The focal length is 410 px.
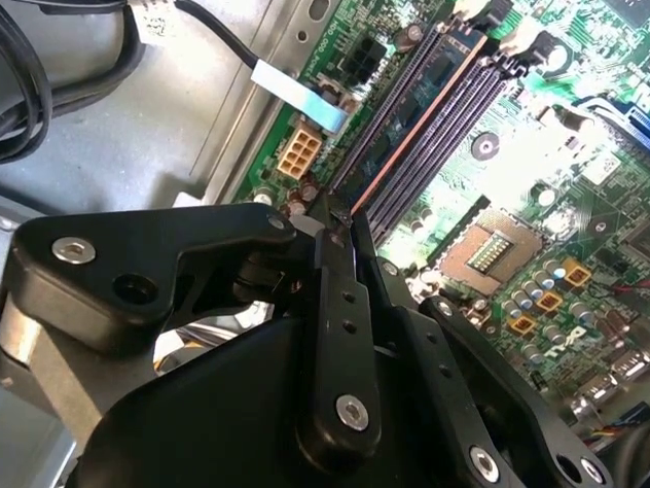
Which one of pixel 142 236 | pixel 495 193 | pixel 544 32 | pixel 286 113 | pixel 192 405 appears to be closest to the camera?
pixel 192 405

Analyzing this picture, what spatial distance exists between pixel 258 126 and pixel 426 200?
0.080 meters

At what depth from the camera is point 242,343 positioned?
0.252 feet

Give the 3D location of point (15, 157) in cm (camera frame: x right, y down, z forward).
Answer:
(-11.8, -3.3, 15.3)

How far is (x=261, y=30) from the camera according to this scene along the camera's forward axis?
157 mm

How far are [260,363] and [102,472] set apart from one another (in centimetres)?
3.0

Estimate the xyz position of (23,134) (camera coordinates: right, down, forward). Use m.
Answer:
(-0.113, -0.041, 0.150)

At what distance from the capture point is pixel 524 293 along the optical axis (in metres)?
0.207

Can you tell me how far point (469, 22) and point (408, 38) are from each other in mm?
20

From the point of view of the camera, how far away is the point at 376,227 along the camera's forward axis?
0.181 meters

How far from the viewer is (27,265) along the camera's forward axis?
0.207 feet

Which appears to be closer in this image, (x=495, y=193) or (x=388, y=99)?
(x=388, y=99)

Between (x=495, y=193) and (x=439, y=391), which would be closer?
(x=439, y=391)

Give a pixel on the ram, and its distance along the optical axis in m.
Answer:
(406, 131), 0.160 m

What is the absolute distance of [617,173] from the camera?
17.9cm

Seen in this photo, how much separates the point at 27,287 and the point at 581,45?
18.7 centimetres

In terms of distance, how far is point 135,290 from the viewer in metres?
0.072

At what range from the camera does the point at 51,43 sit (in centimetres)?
15.6
